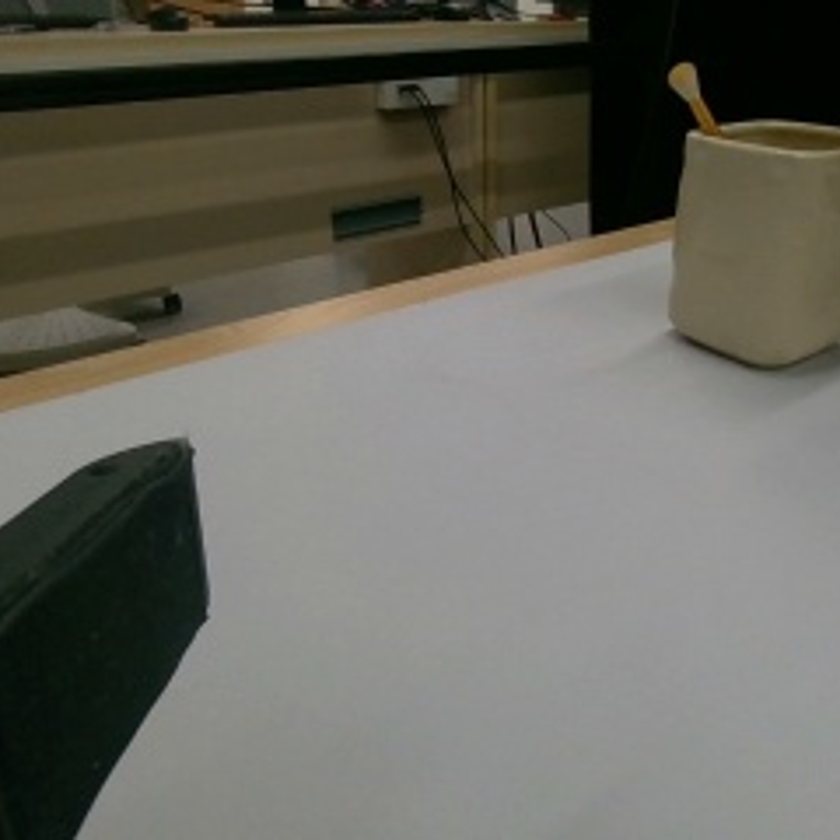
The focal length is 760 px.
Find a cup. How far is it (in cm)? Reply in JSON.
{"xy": [778, 239], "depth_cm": 35.0}
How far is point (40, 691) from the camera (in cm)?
6.1
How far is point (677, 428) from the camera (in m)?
0.335
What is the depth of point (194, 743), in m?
0.195
